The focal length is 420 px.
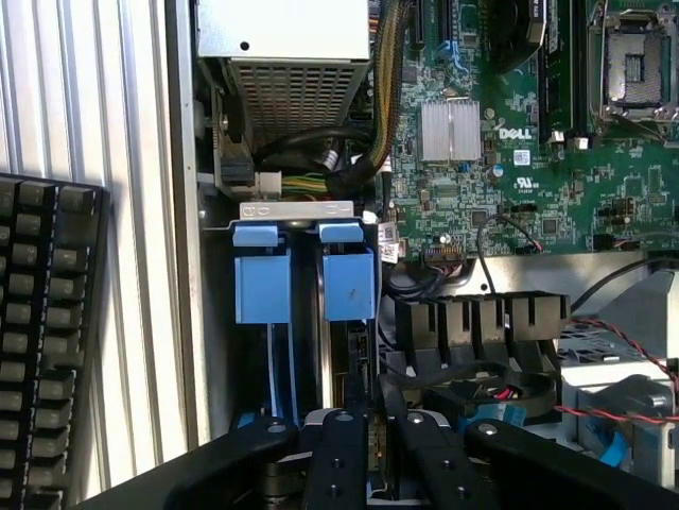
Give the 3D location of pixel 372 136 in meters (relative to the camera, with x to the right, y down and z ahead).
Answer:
(0.019, -0.069, 0.234)

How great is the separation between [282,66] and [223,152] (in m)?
0.047

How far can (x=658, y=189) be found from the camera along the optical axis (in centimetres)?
33.7

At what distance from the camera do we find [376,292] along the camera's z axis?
0.170m

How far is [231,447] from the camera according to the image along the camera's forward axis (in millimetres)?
99

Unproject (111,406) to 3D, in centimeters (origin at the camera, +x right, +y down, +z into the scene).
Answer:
(-17.3, 11.2, 31.5)

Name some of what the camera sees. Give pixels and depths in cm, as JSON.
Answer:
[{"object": "green motherboard", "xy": [509, 181], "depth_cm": 32.0}, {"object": "black keyboard", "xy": [48, 340], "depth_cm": 27.2}, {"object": "disk", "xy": [350, 352], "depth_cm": 17.7}]

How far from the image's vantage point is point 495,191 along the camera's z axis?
0.319 meters

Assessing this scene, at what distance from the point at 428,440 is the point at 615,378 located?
8.24 inches

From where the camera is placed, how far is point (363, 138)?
232 millimetres

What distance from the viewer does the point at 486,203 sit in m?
0.319

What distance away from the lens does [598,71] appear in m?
0.322

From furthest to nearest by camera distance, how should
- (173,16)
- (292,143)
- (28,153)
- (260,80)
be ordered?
(28,153) → (292,143) → (260,80) → (173,16)

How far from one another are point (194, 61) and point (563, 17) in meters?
0.280

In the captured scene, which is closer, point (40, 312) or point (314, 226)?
point (314, 226)

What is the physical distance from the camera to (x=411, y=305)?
9.38 inches

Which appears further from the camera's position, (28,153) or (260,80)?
(28,153)

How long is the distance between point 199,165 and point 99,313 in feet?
0.654
